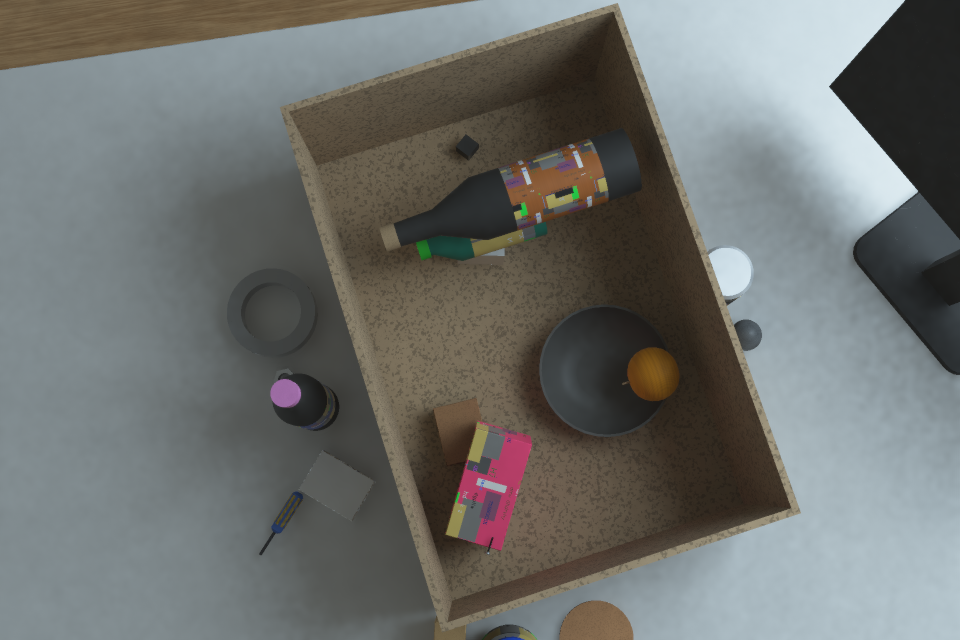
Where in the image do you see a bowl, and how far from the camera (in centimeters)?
(598, 370), 142.2 centimeters

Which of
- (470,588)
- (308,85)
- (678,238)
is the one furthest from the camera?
(308,85)

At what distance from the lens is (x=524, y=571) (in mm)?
1391

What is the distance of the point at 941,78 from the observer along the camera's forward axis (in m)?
1.170

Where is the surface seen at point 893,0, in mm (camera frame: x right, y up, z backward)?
(555, 429, -1501)

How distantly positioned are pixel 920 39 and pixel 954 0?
0.089 meters

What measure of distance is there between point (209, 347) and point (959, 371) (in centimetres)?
95.6

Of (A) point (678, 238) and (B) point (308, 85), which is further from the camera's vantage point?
(B) point (308, 85)

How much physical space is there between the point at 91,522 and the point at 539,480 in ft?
1.852

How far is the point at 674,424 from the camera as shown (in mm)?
1417

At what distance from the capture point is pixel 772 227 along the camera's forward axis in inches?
57.33

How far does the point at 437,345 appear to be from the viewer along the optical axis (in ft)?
4.695

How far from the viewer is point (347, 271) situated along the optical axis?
1.399 metres

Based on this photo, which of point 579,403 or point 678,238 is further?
point 579,403

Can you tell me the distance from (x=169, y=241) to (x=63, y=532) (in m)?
0.390

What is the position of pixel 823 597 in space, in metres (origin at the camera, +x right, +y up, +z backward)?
(0.427, -0.345, -1.389)

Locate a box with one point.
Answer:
[489,485]

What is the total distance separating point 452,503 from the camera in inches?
55.21

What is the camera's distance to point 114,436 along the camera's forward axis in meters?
1.417
